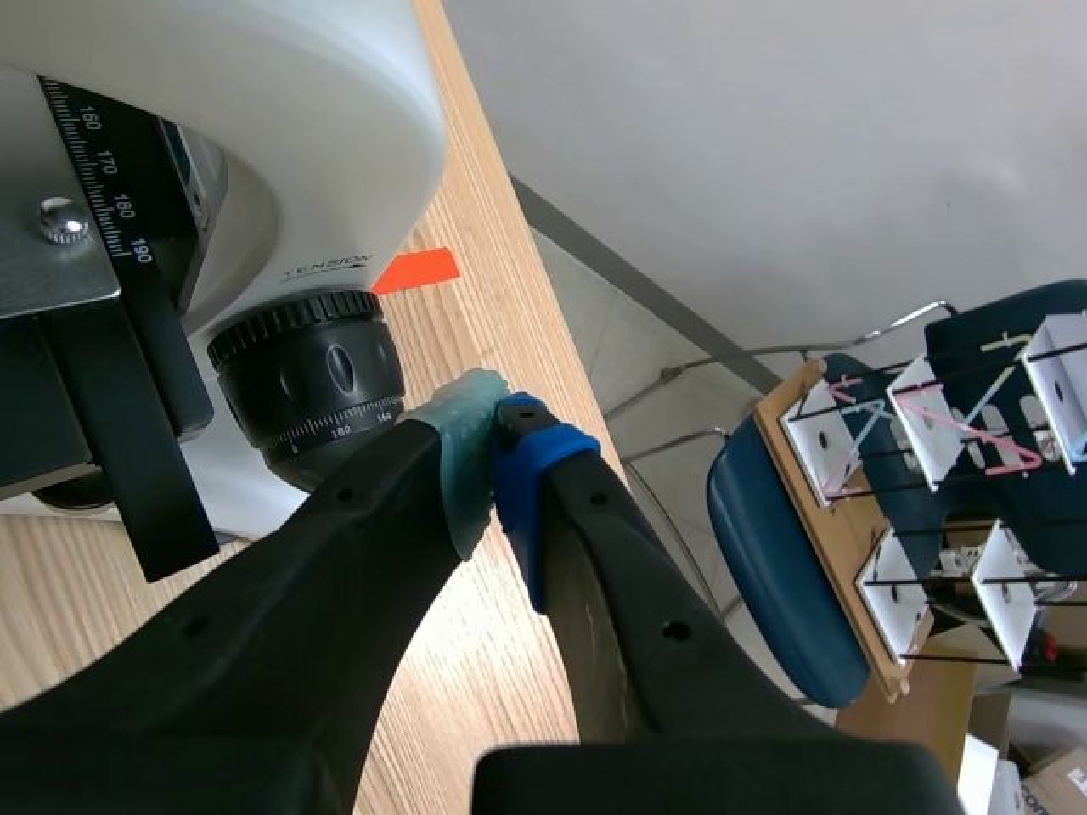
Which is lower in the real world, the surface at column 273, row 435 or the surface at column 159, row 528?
surface at column 273, row 435
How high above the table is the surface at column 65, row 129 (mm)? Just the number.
190
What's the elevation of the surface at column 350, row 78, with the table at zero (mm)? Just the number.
248
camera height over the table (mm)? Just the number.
345
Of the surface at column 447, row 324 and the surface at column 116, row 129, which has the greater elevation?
surface at column 116, row 129
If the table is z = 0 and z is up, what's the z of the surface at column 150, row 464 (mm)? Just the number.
190
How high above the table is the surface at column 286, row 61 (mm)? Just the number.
252
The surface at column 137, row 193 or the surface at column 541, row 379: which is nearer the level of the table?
surface at column 541, row 379
